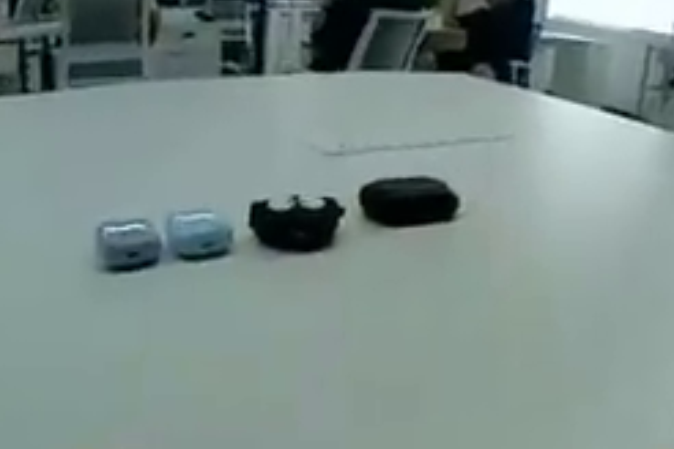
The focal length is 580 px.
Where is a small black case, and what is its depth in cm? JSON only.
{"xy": [398, 203], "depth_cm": 49.8}
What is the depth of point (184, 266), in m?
0.398
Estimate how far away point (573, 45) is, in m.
4.775
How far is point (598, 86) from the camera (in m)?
4.981
